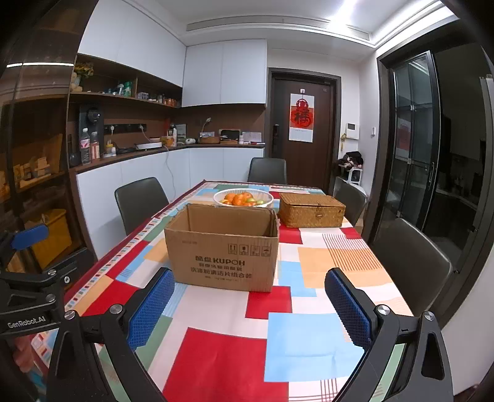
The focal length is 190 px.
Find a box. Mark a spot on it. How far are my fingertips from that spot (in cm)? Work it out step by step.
Where the fingertips would meet: at (251, 265), depth ≈ 12.9 cm
Box: at (222, 247), depth ≈ 35.9 cm
Ahead = object depth - fingertip depth = 35.9 - 12.9 = 23.0 cm
Right of the fingertips ≈ -5.5 cm
Down from the fingertips ≈ 3.0 cm
Distance = √(ahead² + right² + down²) = √(23.0² + (-5.5)² + 3.0²) = 23.8 cm
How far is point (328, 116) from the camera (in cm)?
223.0
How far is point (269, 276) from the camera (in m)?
0.38
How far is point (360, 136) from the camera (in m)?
2.04
